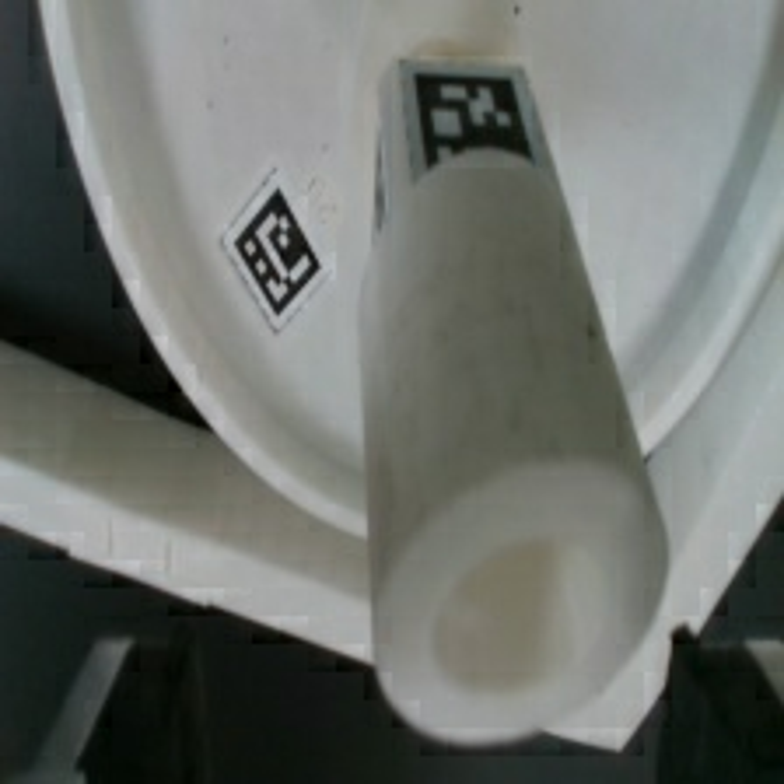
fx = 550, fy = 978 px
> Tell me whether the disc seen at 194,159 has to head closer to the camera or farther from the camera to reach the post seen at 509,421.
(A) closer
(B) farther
A
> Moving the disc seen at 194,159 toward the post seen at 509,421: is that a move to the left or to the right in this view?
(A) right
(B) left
A
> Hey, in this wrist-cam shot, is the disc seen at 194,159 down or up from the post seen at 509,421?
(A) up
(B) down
A
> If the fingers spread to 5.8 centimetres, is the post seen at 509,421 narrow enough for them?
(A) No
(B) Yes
B
